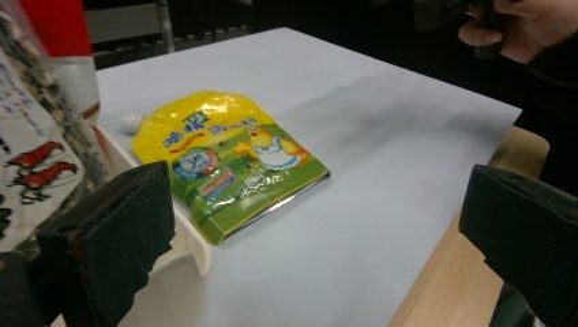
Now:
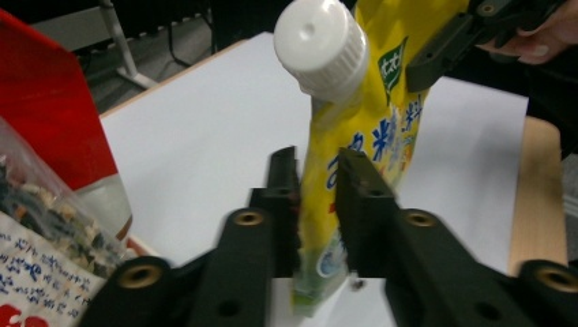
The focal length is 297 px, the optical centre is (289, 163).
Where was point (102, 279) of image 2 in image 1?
[47, 112]
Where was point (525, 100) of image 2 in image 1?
[518, 110]
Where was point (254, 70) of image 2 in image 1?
[263, 51]
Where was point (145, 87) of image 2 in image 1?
hidden
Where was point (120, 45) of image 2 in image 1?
[166, 38]
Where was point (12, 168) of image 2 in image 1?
out of view
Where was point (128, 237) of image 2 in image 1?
[96, 126]
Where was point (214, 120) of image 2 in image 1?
[212, 81]
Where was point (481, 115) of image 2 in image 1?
[467, 113]
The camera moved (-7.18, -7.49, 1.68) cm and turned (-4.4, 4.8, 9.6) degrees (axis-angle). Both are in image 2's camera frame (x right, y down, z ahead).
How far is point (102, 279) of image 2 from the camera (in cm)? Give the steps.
In image 1: (47, 112)
Lens distortion: small
Without the rotation = (47, 112) rotated by (4.4, -4.8, -9.6) degrees = (-8, 131)
Disparity in y = 131 - 279 = -148 px
Pixels from centre = 131 - 163 = -32 px
Depth = (focal length * move down - pixels from centre * move ahead) / disparity = (297 * (-7.49) - (-32) * 1.68) / (-148) = (-2224.53 - (-53.76)) / (-148) = -2170.77 / (-148) = 14.7 cm
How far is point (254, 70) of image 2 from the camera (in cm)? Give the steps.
In image 1: (263, 51)
Lens distortion: small
Without the rotation = (263, 51) rotated by (4.4, -4.8, -9.6) degrees = (215, 31)
Disparity in x = 215 - 254 = -39 px
Pixels from centre = 215 - 289 = -74 px
Depth = (focal length * move right - pixels from centre * move ahead) / disparity = (297 * (-7.18) - (-74) * 1.68) / (-39) = (-2132.46 - (-124.32)) / (-39) = -2008.14 / (-39) = 51.5 cm
